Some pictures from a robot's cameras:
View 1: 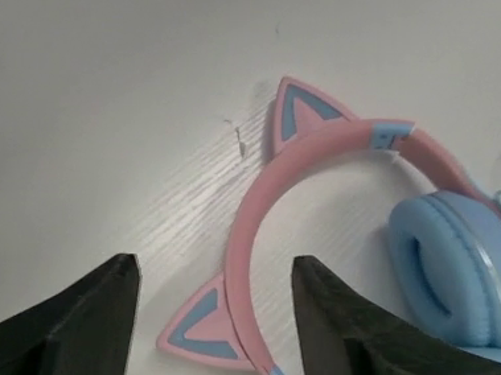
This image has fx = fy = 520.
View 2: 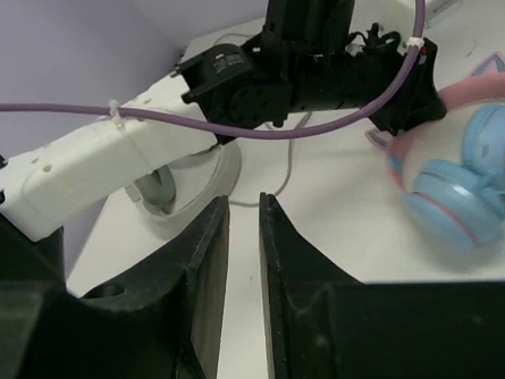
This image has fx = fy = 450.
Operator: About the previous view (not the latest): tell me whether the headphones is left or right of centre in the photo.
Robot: right
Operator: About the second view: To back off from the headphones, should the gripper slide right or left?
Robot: left
